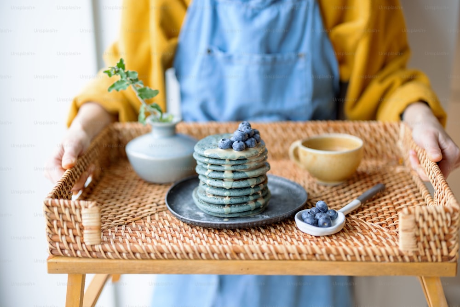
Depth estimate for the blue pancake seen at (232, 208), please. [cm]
74.6 cm, roughly.
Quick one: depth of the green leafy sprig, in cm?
The camera is 85.8 cm from the green leafy sprig.
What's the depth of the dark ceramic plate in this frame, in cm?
Looks like 76.4 cm.
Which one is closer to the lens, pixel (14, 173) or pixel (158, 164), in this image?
I'd say pixel (158, 164).
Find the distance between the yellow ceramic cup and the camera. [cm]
The yellow ceramic cup sits about 83.6 cm away.
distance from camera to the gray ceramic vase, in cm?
It's 85.5 cm away.
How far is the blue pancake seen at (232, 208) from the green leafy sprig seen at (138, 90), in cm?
Close to 21.9 cm.
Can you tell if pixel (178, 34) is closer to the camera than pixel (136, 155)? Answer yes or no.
no
